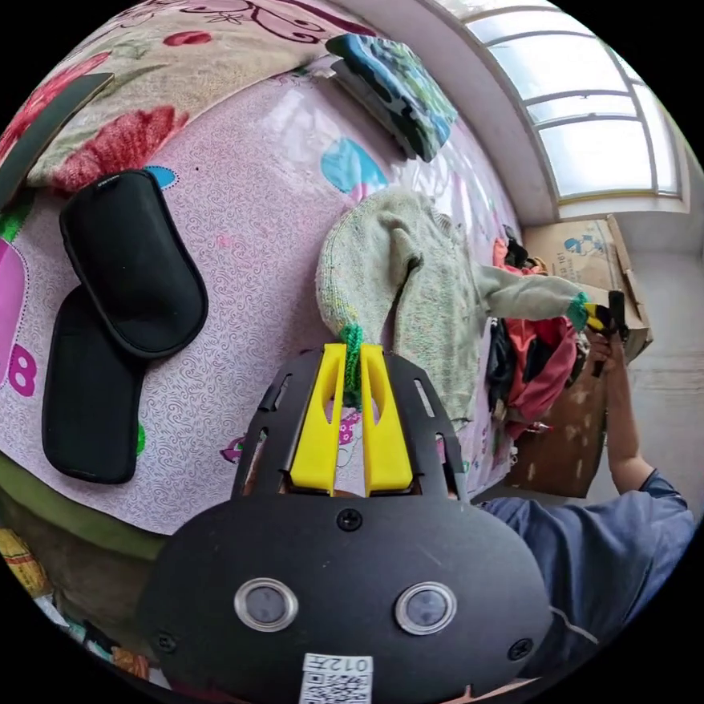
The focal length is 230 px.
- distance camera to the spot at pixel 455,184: 630 millimeters
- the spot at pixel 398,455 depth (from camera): 70 millimeters
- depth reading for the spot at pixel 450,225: 485 millimeters
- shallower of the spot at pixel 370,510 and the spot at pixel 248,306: the spot at pixel 370,510
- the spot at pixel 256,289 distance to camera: 224 millimeters
